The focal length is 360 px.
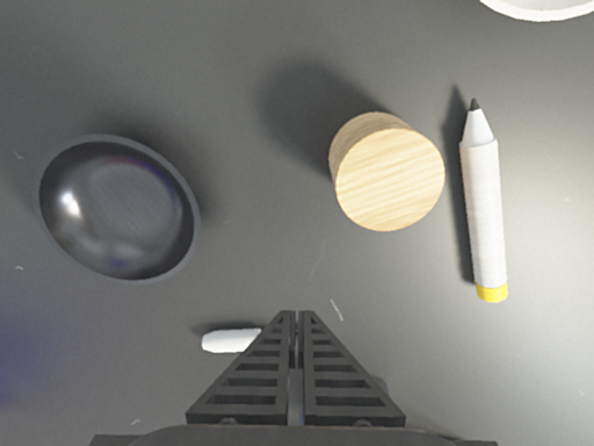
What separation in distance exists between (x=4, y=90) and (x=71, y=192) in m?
0.053

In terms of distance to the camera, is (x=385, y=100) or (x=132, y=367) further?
(x=132, y=367)

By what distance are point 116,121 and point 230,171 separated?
5.8 centimetres

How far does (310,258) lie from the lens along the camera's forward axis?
204 mm

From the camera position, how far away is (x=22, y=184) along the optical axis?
186 millimetres

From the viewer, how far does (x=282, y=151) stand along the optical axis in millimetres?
178

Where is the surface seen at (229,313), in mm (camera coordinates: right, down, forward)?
(-42, 55, 222)

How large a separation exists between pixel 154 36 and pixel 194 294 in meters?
0.137

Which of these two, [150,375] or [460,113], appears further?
[150,375]

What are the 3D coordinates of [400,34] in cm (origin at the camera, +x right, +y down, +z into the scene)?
(4.4, -8.1, 15.5)

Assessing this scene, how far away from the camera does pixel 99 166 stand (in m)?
0.177

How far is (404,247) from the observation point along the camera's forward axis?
20.1 centimetres

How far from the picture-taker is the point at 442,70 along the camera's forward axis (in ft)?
0.528

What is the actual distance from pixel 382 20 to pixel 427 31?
0.020 metres

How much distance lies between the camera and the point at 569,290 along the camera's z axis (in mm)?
212

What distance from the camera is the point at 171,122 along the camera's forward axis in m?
0.172

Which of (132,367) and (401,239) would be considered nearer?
(401,239)
